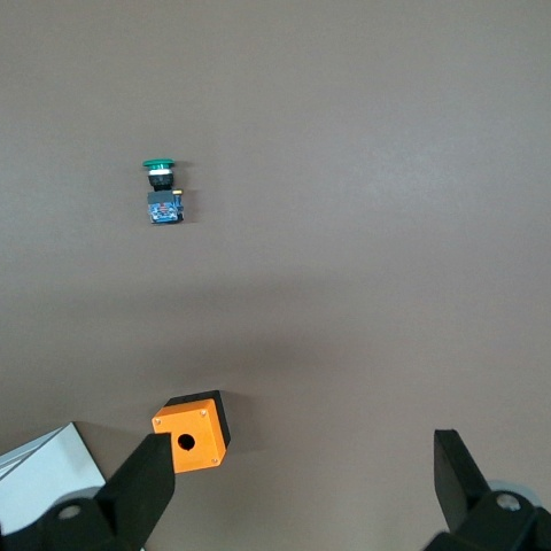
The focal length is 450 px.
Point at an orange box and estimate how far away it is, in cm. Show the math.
Position in the image: (194, 418)
Edge pixels: (184, 397), (198, 469)
Size in pixels = sqrt((198 - 184)^2 + (469 - 397)^2) = 73 px
Physical size: about 9.5 cm
Distance = focal length * physical size / size in pixels = 450 * 9.5 / 73 = 58.6 cm
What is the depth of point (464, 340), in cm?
60.6
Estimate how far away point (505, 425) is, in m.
0.623
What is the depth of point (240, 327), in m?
0.603
